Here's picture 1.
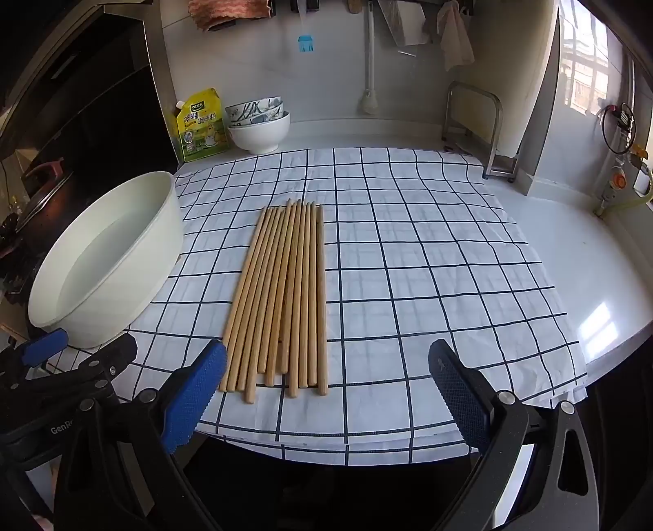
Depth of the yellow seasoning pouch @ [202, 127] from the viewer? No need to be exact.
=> Roughly 0.47m.
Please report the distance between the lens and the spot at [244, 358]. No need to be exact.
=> Its depth is about 0.19m.
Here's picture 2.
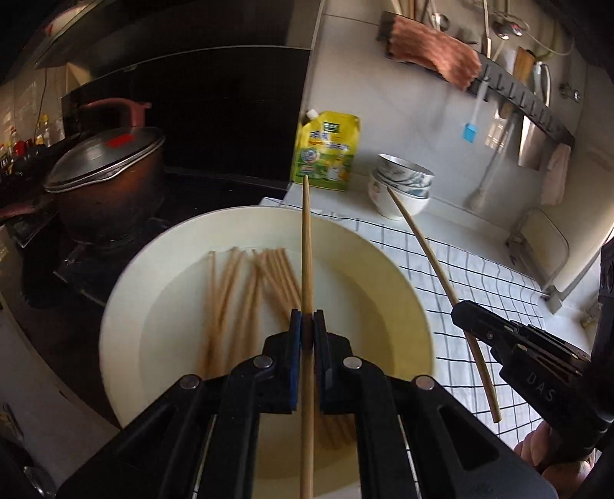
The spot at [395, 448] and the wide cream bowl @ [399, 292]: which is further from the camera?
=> The wide cream bowl @ [399, 292] is farther.
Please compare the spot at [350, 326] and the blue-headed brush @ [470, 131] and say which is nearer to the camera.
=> I'd say the spot at [350, 326].
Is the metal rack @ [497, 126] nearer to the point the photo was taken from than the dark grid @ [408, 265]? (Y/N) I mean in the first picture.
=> N
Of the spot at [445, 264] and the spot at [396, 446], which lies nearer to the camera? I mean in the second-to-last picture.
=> That would be the spot at [396, 446].
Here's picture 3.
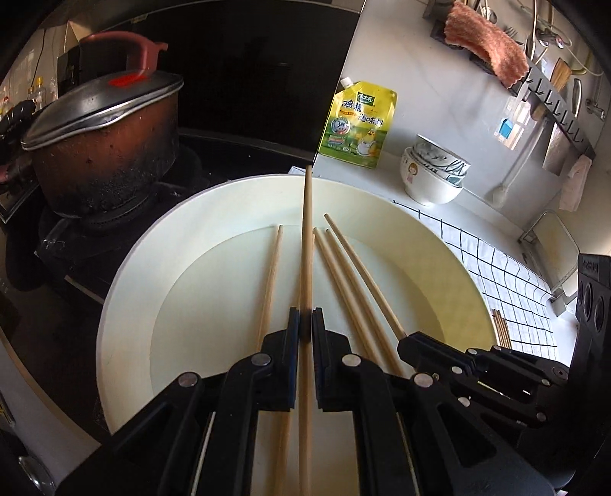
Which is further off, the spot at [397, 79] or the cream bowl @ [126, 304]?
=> Farther: the spot at [397, 79]
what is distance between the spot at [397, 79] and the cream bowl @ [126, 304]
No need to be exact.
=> It comes to 0.52m.
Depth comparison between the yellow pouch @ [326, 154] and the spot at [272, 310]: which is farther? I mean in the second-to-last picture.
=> the yellow pouch @ [326, 154]
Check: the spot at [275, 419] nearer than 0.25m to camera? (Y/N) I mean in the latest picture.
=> Y
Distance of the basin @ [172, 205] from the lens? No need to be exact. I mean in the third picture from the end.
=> It's 0.24m away.
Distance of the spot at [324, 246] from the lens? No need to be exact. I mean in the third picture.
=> It's roughly 0.23m from the lens.
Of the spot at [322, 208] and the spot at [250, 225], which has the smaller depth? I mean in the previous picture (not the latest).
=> The spot at [250, 225] is in front.
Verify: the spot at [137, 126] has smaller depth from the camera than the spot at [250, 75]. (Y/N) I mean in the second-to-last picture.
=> Y
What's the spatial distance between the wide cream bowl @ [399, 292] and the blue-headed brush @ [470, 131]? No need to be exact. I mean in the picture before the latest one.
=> roughly 0.39m
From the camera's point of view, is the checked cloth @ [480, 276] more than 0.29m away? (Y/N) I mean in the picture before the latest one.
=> Y
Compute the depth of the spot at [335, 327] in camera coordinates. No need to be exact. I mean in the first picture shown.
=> That's 0.21m.
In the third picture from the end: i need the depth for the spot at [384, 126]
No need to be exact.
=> Roughly 0.51m.
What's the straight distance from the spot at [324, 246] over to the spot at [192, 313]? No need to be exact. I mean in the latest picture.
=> Estimated: 0.14m.
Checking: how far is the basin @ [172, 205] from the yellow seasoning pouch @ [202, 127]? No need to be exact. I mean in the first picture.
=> They're about 0.39m apart.
